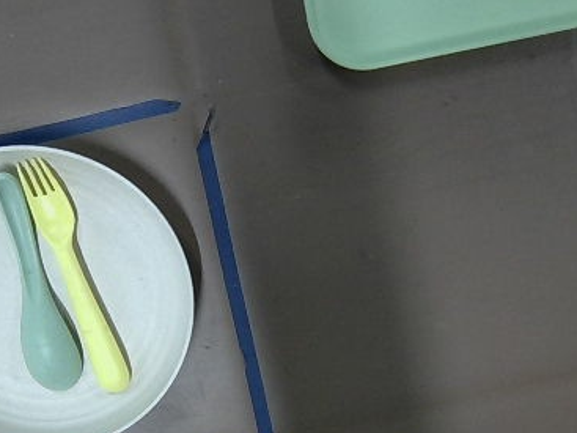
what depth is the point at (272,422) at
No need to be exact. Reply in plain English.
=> The estimated depth of the point at (272,422) from the camera is 51 centimeters.
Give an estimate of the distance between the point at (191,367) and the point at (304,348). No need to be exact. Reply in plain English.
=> The real-world distance between the point at (191,367) and the point at (304,348) is approximately 8 centimeters.
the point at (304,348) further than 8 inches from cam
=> yes
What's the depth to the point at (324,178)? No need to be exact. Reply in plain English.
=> The point at (324,178) appears at a camera distance of 49 centimeters.
